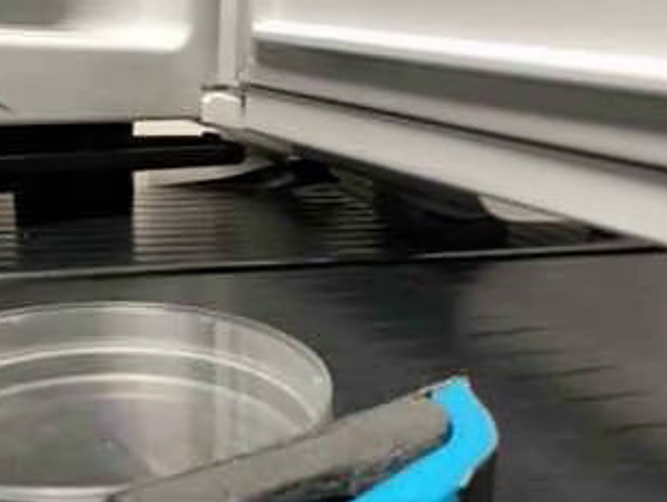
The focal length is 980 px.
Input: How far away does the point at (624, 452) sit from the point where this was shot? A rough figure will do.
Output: 24 centimeters.
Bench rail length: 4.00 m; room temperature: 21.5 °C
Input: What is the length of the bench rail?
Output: 4.00 m
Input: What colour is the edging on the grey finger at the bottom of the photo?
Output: The edging is bright blue.
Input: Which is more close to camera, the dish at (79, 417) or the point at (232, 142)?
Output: The dish at (79, 417).
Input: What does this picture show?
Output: A clear round dish sits on a dark surface in front of white equipment with an open door or panel, with a grey and blue gripper finger at the bottom edge.
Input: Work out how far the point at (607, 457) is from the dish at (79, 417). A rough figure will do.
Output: 13 centimeters.
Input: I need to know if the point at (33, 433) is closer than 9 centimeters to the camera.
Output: No.
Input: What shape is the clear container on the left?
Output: It is round.
